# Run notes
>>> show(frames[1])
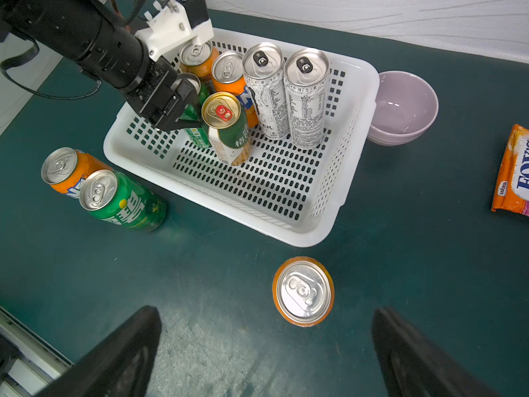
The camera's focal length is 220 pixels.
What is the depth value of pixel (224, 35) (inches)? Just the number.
14.6
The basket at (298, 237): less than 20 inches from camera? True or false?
True
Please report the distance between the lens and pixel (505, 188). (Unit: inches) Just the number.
13.1
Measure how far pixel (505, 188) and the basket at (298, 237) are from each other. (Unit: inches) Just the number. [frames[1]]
13.1
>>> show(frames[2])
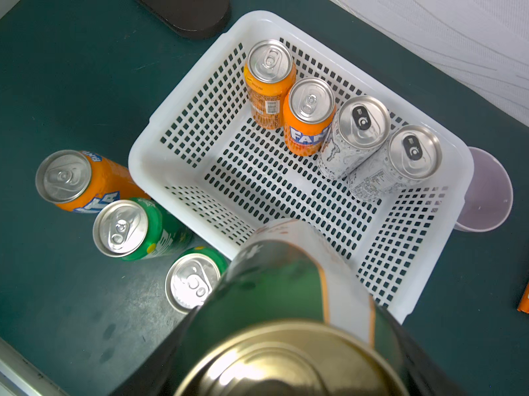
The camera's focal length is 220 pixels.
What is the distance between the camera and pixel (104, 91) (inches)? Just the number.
15.9
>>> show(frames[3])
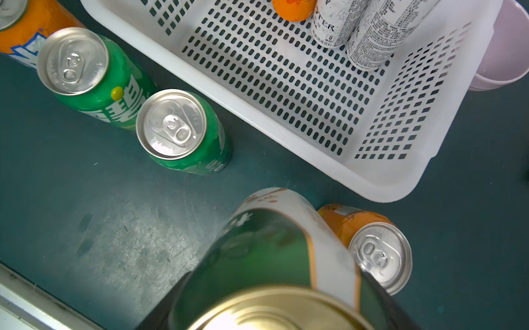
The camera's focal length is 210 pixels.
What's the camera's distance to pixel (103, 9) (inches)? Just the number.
7.6
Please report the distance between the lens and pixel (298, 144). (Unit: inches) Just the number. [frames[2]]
12.0
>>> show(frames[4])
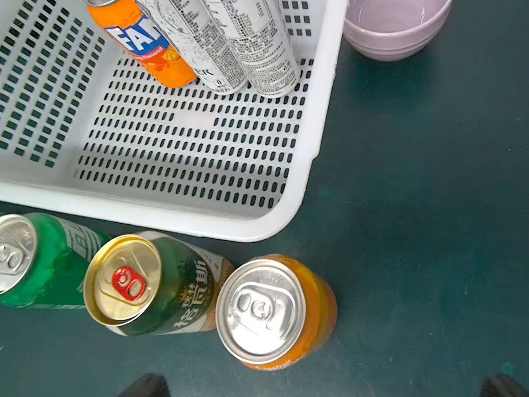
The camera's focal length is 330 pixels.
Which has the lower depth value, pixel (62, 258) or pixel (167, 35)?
pixel (62, 258)
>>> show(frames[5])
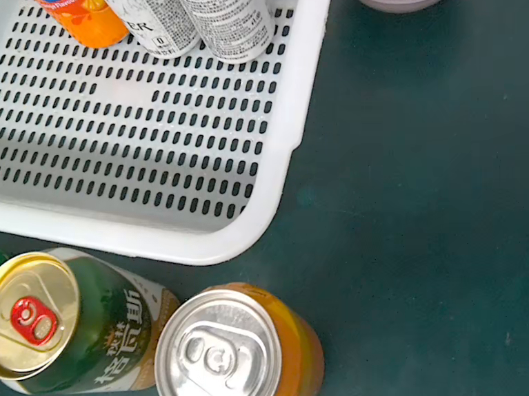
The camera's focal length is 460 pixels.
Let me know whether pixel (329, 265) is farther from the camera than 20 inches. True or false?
False
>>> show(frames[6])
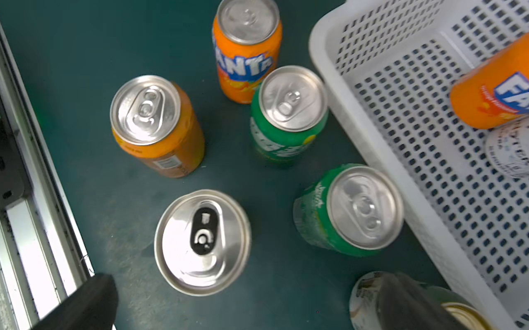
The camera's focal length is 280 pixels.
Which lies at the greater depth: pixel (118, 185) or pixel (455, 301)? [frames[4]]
pixel (118, 185)
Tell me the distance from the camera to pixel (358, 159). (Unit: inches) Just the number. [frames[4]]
12.9
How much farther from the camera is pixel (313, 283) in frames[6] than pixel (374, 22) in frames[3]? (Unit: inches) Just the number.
3.1
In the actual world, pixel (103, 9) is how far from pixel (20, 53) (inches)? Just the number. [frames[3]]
3.2
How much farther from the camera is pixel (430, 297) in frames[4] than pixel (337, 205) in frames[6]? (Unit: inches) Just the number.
2.2
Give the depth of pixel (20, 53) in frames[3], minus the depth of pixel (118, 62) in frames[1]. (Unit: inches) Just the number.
-1.5
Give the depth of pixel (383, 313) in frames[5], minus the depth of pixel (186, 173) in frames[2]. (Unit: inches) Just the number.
-1.8
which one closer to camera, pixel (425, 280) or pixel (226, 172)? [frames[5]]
pixel (425, 280)
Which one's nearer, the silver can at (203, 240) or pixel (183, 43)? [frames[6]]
silver can at (203, 240)
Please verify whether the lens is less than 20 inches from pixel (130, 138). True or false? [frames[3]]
True
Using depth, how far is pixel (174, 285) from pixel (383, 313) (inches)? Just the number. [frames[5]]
5.8
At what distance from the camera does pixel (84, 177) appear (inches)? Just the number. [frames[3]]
11.2
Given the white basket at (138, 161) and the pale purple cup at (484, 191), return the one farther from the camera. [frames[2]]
pale purple cup
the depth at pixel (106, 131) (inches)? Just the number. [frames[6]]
12.4
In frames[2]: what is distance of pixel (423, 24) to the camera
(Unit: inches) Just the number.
14.3
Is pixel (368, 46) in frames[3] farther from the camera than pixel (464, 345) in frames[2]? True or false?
False
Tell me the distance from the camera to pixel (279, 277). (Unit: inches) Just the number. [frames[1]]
9.2
